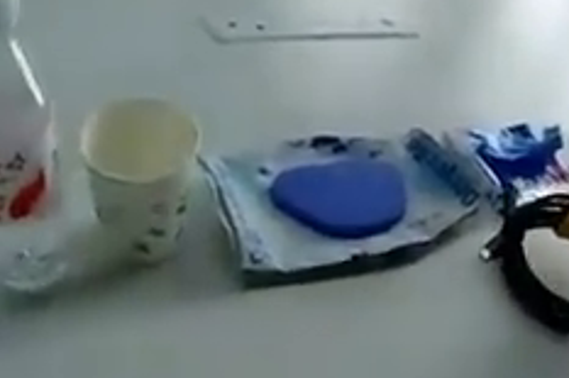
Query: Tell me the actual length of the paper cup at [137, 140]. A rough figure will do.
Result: The object referred to as the paper cup at [137, 140] is roughly 95 mm long.
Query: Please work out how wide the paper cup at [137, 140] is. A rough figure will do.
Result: The real width of the paper cup at [137, 140] is roughly 52 mm.
